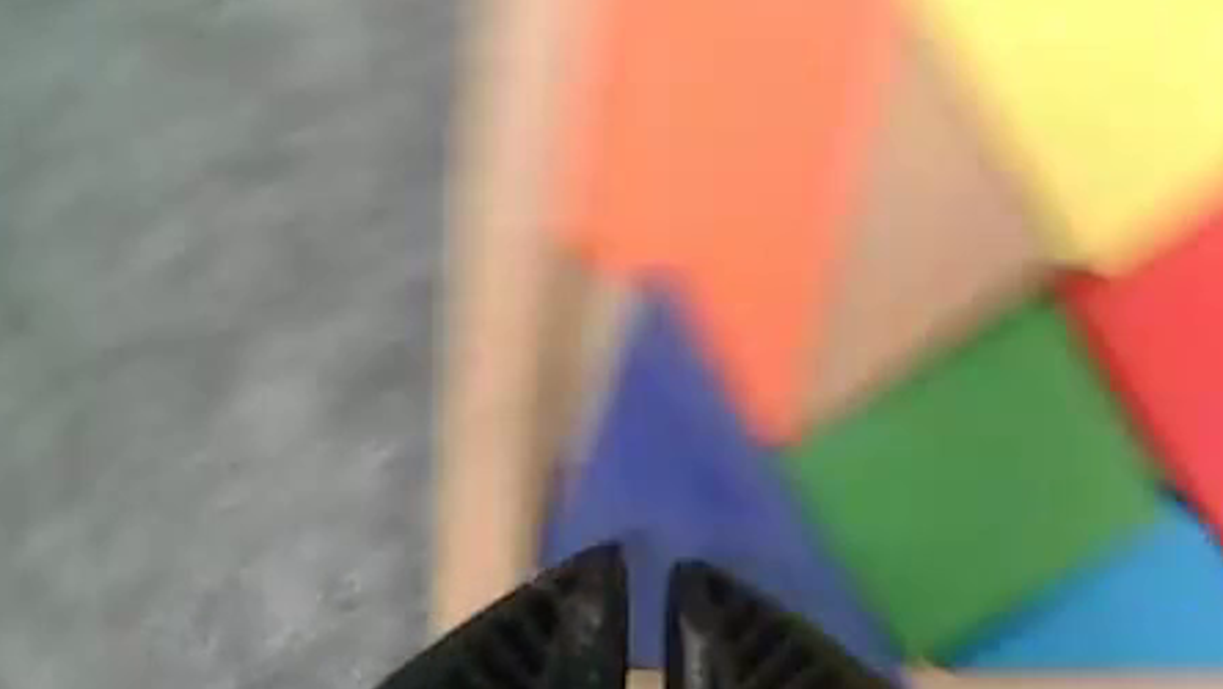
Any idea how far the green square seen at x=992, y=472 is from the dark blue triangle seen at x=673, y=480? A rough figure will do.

0.04 metres.

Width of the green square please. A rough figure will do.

0.04 metres.

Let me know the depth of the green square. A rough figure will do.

0.14 metres.

